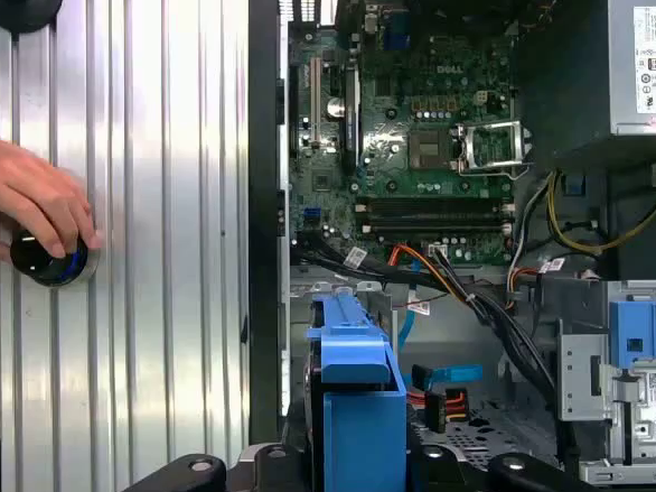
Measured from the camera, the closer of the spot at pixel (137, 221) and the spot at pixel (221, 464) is the spot at pixel (221, 464).
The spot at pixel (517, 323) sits 39 cm from the camera.
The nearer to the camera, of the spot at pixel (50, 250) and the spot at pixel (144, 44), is the spot at pixel (50, 250).
